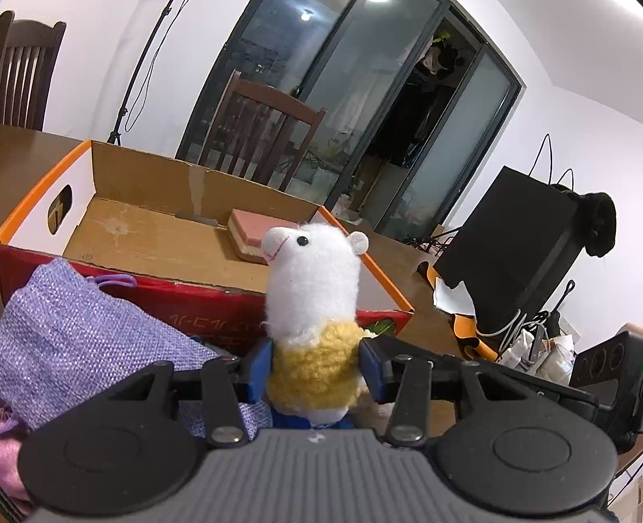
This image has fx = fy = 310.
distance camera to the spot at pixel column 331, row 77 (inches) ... 69.9
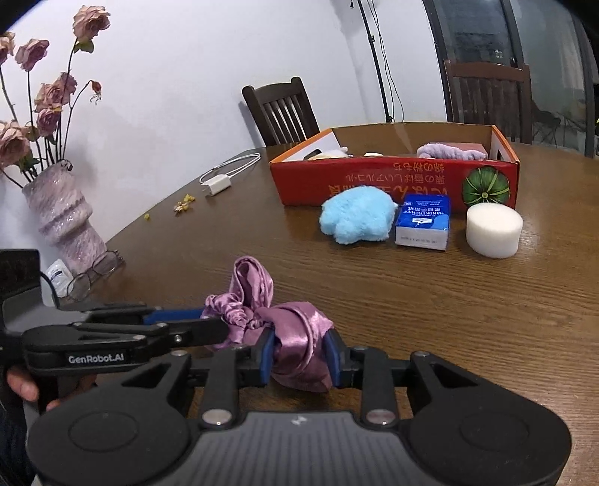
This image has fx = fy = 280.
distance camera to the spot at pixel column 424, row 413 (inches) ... 2.1
